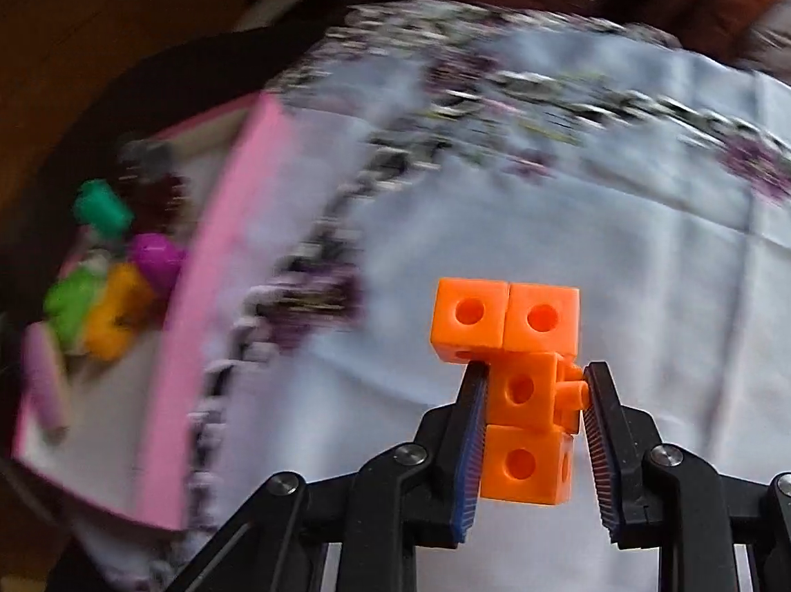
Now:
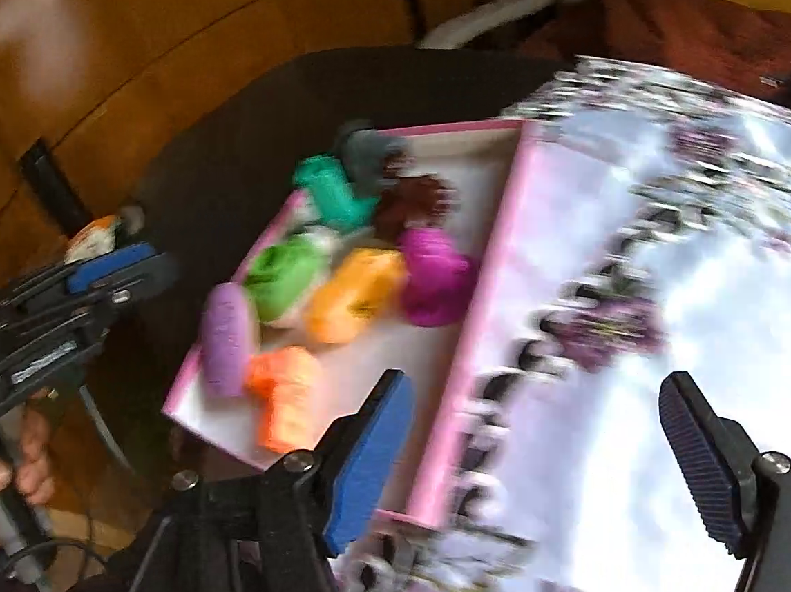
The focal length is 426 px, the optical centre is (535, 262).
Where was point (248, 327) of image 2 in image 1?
[55, 361]
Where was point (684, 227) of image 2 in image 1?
[410, 169]
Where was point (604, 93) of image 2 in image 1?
[367, 41]
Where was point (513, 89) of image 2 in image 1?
[286, 58]
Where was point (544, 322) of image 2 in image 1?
[258, 306]
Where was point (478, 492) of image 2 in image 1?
[205, 492]
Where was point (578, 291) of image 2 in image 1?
[292, 265]
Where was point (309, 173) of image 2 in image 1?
[83, 199]
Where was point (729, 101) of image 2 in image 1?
[508, 20]
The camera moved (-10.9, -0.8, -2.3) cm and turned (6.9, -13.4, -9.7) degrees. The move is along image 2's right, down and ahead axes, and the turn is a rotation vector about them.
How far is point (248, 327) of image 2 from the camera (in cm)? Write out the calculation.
In image 1: (55, 361)
Lens distortion: too large to triangulate
Depth by eye ≈ 21.4 cm
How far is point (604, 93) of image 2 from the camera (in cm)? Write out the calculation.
In image 1: (367, 41)
Lens distortion: too large to triangulate
Depth by eye ≈ 40.8 cm
